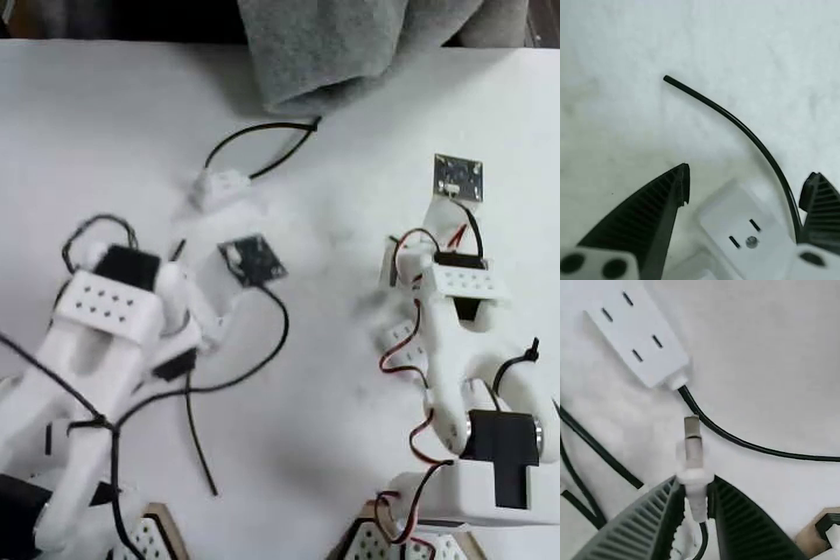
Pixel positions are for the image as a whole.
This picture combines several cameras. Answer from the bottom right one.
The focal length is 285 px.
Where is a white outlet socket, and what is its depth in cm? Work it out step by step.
Location: (637, 334)
Edges: (613, 348), (663, 315)
Apparent size = √((663 - 613)² + (348 - 315)²) = 60 px
Real size ≈ 2.8 cm
Depth = focal length × real size / apparent size = 285 × 2.8 / 60 = 13.3 cm
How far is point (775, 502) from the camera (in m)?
0.196
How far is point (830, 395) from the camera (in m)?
0.166
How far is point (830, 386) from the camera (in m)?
0.164
